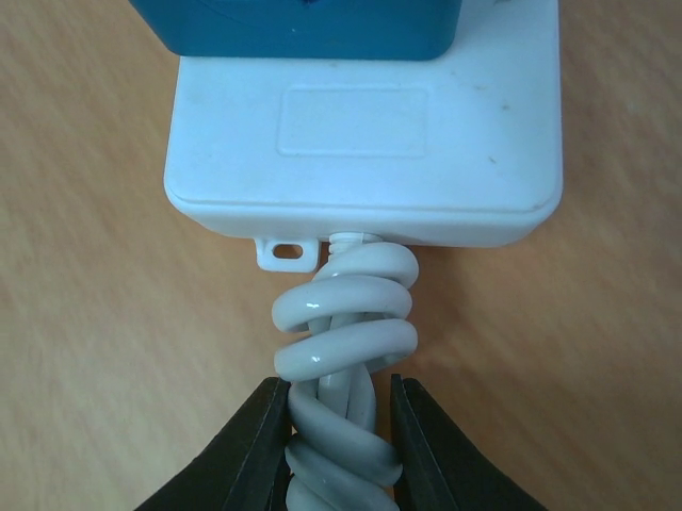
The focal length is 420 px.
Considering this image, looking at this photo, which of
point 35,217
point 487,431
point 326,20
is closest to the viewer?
point 326,20

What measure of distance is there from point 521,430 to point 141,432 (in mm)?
95

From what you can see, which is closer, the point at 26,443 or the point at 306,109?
the point at 306,109

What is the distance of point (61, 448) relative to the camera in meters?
0.110

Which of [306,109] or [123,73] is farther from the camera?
[123,73]

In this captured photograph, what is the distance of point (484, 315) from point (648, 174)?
5.4 cm

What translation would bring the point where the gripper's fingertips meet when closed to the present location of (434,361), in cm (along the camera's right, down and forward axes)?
(2.3, -0.7, 0.7)

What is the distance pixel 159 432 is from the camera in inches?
4.25

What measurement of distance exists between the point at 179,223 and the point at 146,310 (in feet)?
0.083

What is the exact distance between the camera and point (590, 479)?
0.094m

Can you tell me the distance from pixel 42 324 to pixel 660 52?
7.13 inches

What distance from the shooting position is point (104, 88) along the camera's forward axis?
12.6cm

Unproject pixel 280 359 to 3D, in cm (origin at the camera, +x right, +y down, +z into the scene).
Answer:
(-1.2, 2.2, 8.6)

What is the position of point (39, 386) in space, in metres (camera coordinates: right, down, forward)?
(-0.082, 0.037, 0.114)

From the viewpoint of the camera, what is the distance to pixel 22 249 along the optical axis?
12.1 cm

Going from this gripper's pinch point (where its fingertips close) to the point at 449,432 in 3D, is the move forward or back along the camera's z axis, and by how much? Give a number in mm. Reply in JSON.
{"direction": "back", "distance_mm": 30}

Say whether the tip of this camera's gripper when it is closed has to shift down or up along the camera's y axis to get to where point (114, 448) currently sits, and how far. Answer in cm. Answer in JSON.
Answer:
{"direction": "down", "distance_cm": 1.8}

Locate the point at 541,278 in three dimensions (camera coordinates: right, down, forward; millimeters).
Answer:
(50, 6, 102)

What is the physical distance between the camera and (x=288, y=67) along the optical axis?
86 millimetres

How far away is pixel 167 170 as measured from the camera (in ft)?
0.285

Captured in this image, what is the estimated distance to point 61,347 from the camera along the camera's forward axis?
11.5 cm

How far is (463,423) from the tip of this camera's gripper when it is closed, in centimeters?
3.0

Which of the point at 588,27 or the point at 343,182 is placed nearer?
the point at 343,182

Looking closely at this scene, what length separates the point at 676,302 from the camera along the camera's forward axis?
3.83 inches

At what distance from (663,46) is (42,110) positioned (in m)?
0.176

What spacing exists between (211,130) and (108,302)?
0.201 ft

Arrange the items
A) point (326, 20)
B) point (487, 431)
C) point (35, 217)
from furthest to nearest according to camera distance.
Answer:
point (35, 217)
point (487, 431)
point (326, 20)
